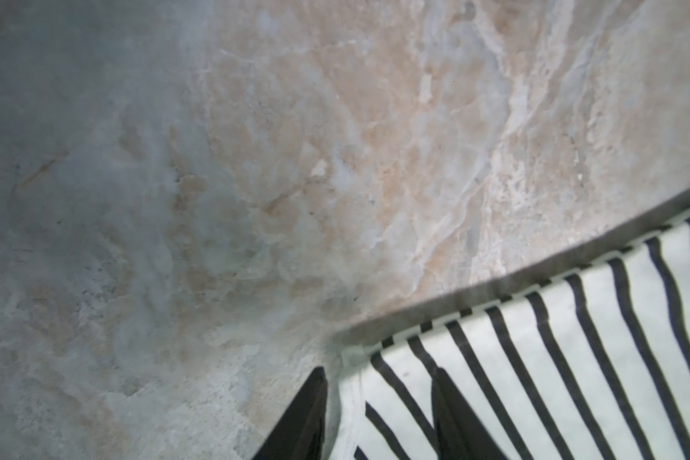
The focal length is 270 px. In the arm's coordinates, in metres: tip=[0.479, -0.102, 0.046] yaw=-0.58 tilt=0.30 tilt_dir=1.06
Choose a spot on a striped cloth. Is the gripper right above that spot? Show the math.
Striped cloth: pixel (619, 363)
Where the gripper would land: (382, 324)
Error right in the image ≈ 0.114 m
Error up in the image ≈ -0.019 m
Image right, in the arm's axes = (cos(yaw), sin(yaw)) = (cos(-0.58), sin(-0.58)) = (0.836, -0.548)
Image up, in the arm's axes = (-sin(yaw), cos(yaw)) = (0.548, 0.836)
Move = error right · image right + error up · image up = 0.114 · (0.836, -0.548) + (-0.019) · (0.548, 0.836) = (0.085, -0.078) m
Goal = tip + move = (0.479, -0.102) + (0.085, -0.078) = (0.564, -0.180) m
Distance to move = √(0.085² + (-0.078)²) = 0.115 m
Lined up (within 0.02 m)? 0.115 ≥ 0.02, so no
